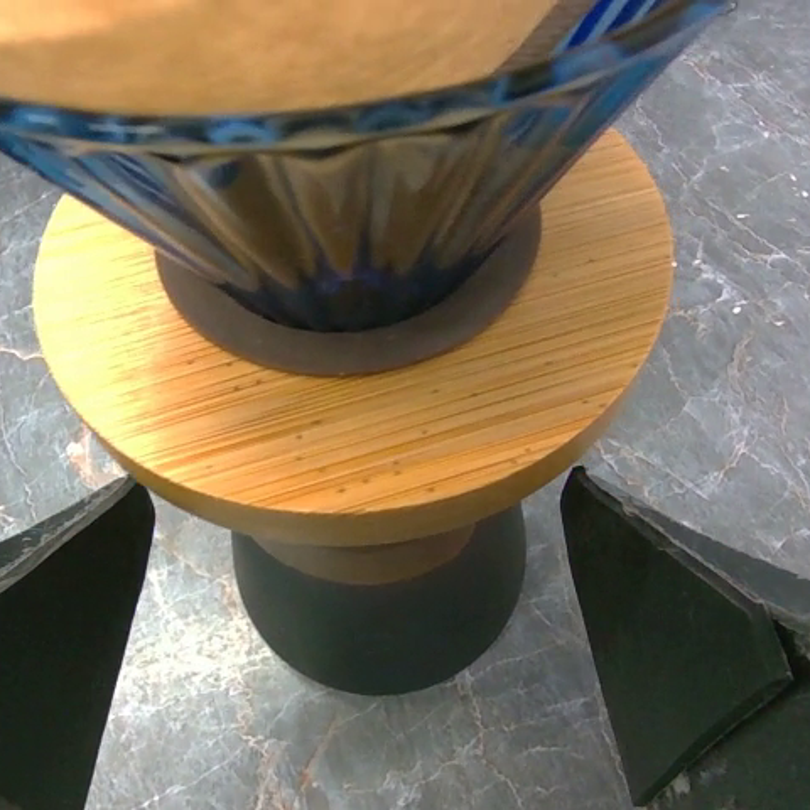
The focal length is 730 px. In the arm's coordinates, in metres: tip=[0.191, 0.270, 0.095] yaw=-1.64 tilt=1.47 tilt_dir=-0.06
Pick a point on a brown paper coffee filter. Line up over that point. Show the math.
Brown paper coffee filter: pixel (149, 58)
Spot straight below the gripper: (354, 489)
Error right in the image ≈ -0.007 m
Error up in the image ≈ -0.024 m (measured in the arm's xy plane; from this camera angle, the point appears above the landing spot)
Image right, in the arm's axes = (cos(yaw), sin(yaw)) = (cos(-1.64), sin(-1.64)) = (-0.069, -0.998)
Image up, in the arm's axes = (-sin(yaw), cos(yaw)) = (0.998, -0.069)
Move = error right * image right + error up * image up = -0.007 * (-0.069, -0.998) + (-0.024) * (0.998, -0.069) = (-0.023, 0.009) m
Target = tip + move = (0.191, 0.270) + (-0.023, 0.009) = (0.168, 0.279) m
Distance to move = sqrt((-0.023)^2 + 0.009^2) = 0.025 m
Lined up already (within 0.02 m)? 0.025 >= 0.02, so no
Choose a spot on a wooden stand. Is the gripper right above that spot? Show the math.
Wooden stand: pixel (358, 471)
Spot straight below the gripper: (354, 489)
Error right in the image ≈ 0.004 m
Error up in the image ≈ -0.025 m (measured in the arm's xy plane; from this camera angle, the point appears above the landing spot)
Image right, in the arm's axes = (cos(yaw), sin(yaw)) = (cos(-1.64), sin(-1.64)) = (-0.069, -0.998)
Image up, in the arm's axes = (-sin(yaw), cos(yaw)) = (0.998, -0.069)
Move = error right * image right + error up * image up = 0.004 * (-0.069, -0.998) + (-0.025) * (0.998, -0.069) = (-0.025, -0.002) m
Target = tip + move = (0.191, 0.270) + (-0.025, -0.002) = (0.166, 0.268) m
Distance to move = sqrt((-0.025)^2 + (-0.002)^2) = 0.025 m
Lined up (within 0.02 m)? 0.025 >= 0.02, so no
